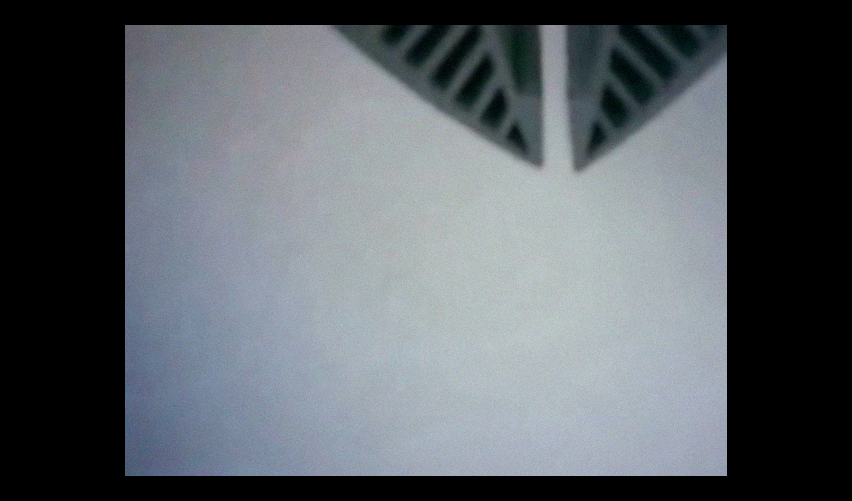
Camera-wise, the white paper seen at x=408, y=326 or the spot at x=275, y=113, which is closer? white paper seen at x=408, y=326
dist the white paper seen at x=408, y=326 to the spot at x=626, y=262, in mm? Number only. 93
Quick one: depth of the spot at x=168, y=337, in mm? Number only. 167
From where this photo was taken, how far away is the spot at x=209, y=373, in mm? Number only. 162
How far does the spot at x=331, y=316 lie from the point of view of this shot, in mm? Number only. 170
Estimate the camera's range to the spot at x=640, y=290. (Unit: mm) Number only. 172
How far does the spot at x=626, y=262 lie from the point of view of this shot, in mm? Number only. 176
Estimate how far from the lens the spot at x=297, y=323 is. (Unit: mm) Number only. 169
